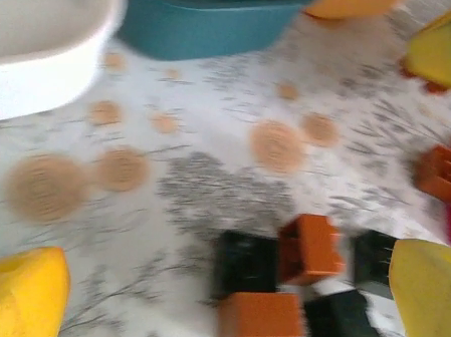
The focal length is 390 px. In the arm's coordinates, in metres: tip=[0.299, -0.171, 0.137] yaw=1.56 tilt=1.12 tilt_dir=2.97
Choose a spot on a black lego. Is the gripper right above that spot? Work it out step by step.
Black lego: at (245, 263)
Where the gripper would land: (149, 334)
Offset right in the picture ≈ 0.042 m
Offset up in the picture ≈ 0.030 m
Picture right, in the arm's axes = (cos(yaw), sin(yaw)) = (cos(1.56), sin(1.56)) = (0.011, 1.000)
Picture up, in the arm's axes = (-sin(yaw), cos(yaw)) = (-1.000, 0.011)
Move = offset right × picture right + offset up × picture up = 0.042 × (0.011, 1.000) + 0.030 × (-1.000, 0.011) = (-0.030, 0.042) m
Goal = tip + move = (0.299, -0.171) + (-0.030, 0.042) = (0.269, -0.129) m
Length of the move = √((-0.030)² + 0.042²) = 0.052 m
Lined up (within 0.02 m)? 0.052 ≥ 0.02, so no
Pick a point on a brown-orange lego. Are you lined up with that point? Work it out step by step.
Brown-orange lego: at (308, 244)
Where the gripper would land: (149, 334)
Offset right in the picture ≈ 0.074 m
Offset up in the picture ≈ 0.041 m
Picture right, in the arm's axes = (cos(yaw), sin(yaw)) = (cos(1.56), sin(1.56)) = (0.011, 1.000)
Picture up, in the arm's axes = (-sin(yaw), cos(yaw)) = (-1.000, 0.011)
Move = offset right × picture right + offset up × picture up = 0.074 × (0.011, 1.000) + 0.041 × (-1.000, 0.011) = (-0.040, 0.074) m
Goal = tip + move = (0.299, -0.171) + (-0.040, 0.074) = (0.259, -0.097) m
Length of the move = √((-0.040)² + 0.074²) = 0.084 m
Lined up (within 0.02 m)? 0.084 ≥ 0.02, so no
